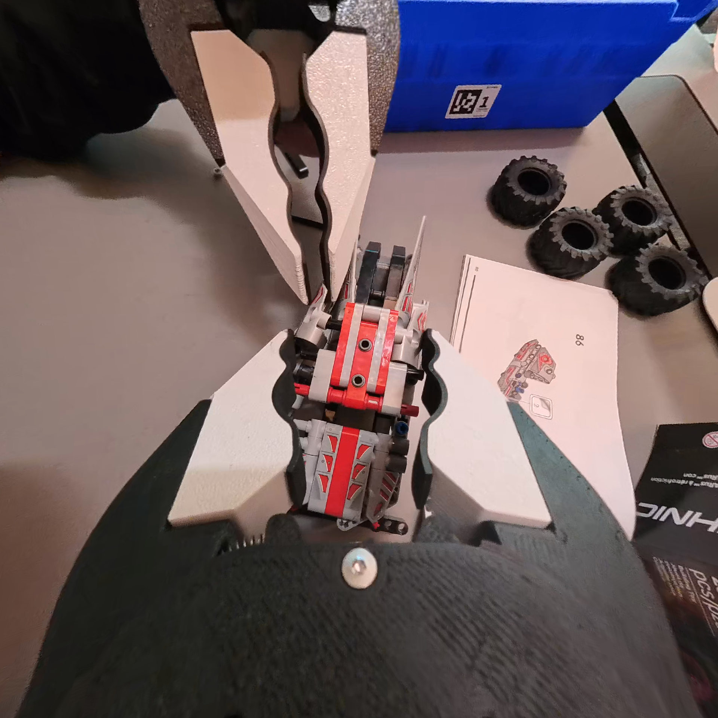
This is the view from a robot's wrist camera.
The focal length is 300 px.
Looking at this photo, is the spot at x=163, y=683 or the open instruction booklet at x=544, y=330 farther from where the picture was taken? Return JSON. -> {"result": "open instruction booklet at x=544, y=330"}
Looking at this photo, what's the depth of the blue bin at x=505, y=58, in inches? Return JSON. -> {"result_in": 9.2}
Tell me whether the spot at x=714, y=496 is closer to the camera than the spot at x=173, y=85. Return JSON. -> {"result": false}
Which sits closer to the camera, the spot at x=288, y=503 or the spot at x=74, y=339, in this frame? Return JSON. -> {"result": "spot at x=288, y=503"}
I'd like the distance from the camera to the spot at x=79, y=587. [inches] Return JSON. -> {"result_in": 2.0}
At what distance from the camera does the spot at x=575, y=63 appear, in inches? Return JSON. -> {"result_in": 9.5}
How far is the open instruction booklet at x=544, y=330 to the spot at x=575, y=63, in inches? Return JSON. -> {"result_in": 8.5}
